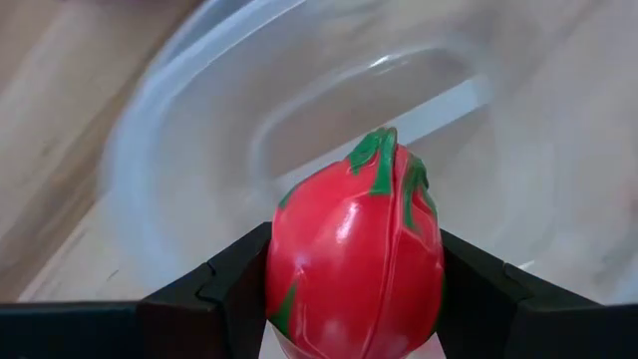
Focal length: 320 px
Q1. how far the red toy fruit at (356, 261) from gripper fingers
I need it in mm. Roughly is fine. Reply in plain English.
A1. Straight-line range from the fingertips to the red toy fruit at (356, 261): 39 millimetres.

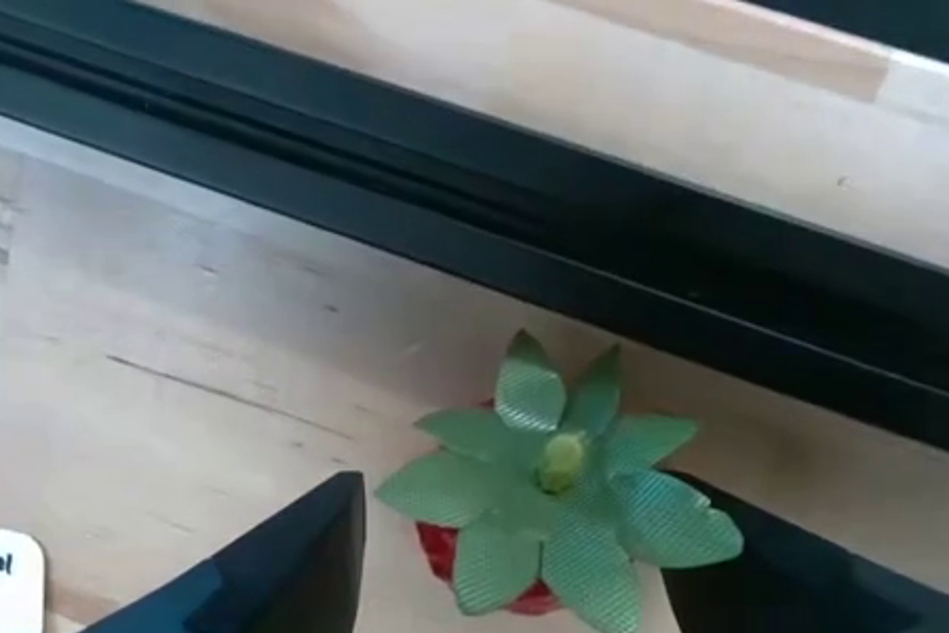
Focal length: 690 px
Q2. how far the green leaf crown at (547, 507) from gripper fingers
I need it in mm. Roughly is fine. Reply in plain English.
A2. Straight-line range from the fingertips to the green leaf crown at (547, 507): 25 millimetres.

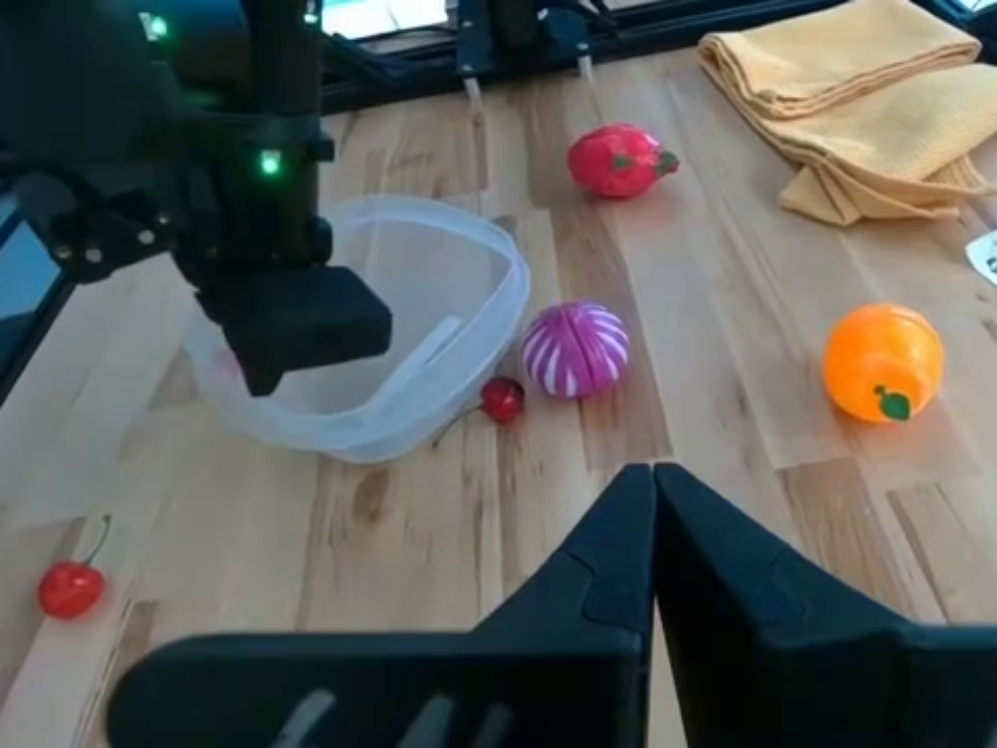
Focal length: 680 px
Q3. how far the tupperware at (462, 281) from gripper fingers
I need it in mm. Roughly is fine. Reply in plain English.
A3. Straight-line range from the fingertips to the tupperware at (462, 281): 233 millimetres.

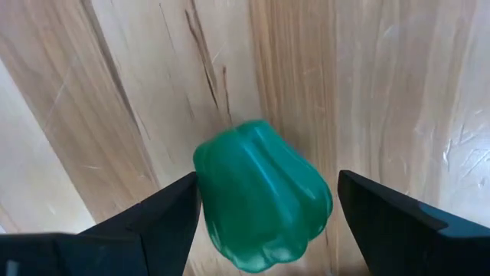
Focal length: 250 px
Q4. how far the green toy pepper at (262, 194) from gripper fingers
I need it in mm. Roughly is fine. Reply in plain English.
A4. Straight-line range from the fingertips to the green toy pepper at (262, 194): 23 millimetres.

